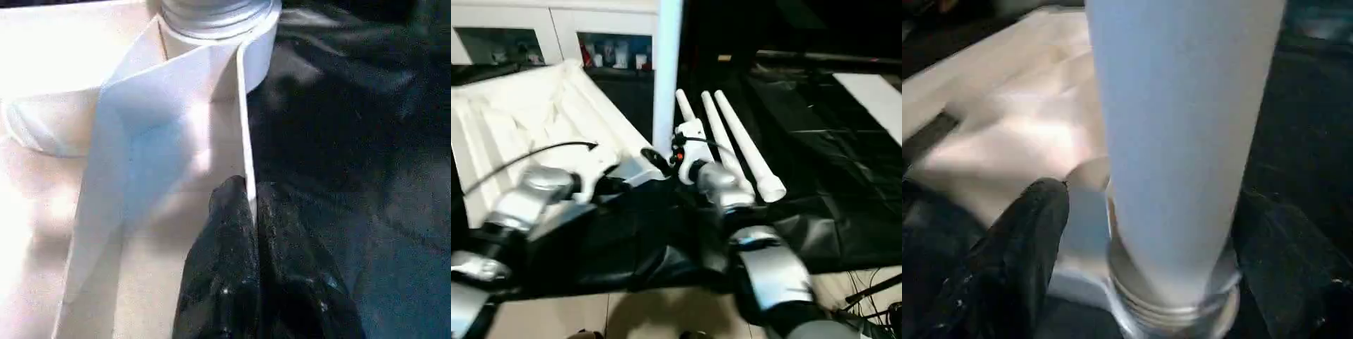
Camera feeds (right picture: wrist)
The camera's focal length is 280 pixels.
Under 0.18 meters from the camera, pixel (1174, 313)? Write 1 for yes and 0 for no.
1
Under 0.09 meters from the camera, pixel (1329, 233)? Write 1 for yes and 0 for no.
0
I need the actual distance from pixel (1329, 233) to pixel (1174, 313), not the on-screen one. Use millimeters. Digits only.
159
